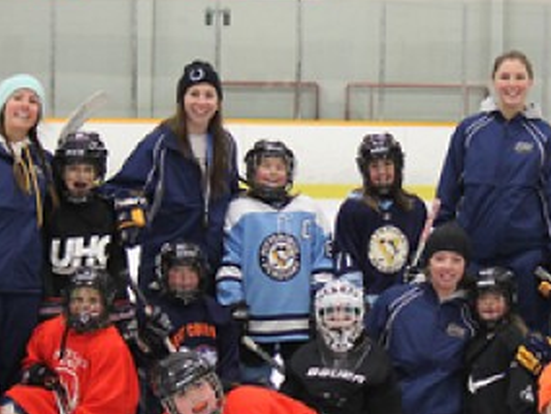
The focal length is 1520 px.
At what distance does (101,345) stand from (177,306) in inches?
16.7

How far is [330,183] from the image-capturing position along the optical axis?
1625 cm

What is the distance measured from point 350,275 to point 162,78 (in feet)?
46.8

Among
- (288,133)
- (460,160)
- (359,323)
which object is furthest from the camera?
(288,133)

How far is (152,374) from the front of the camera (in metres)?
4.83

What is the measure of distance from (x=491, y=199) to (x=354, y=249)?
532 mm

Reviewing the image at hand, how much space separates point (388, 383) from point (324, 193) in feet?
36.5

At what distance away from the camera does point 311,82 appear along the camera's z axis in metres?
18.8

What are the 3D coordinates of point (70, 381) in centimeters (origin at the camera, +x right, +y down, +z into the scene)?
(-63, 54, 470)

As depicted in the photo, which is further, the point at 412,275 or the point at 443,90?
the point at 443,90

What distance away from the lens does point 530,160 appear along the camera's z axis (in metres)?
5.45

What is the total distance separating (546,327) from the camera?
560 cm

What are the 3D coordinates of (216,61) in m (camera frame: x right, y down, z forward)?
(-0.73, -1.80, 19.00)

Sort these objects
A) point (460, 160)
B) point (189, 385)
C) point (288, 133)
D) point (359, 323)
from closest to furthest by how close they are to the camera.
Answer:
1. point (189, 385)
2. point (359, 323)
3. point (460, 160)
4. point (288, 133)

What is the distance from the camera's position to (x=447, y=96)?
18.8 meters

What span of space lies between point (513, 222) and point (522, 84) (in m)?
0.50

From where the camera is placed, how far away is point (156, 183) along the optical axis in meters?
5.34

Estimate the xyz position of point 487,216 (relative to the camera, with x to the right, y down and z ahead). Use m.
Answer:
(0.77, 0.03, 5.48)

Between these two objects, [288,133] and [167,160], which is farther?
[288,133]

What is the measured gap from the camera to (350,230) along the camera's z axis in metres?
5.51

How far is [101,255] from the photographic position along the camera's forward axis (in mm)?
5082

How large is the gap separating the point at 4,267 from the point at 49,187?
32 cm

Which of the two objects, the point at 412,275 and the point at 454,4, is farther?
the point at 454,4
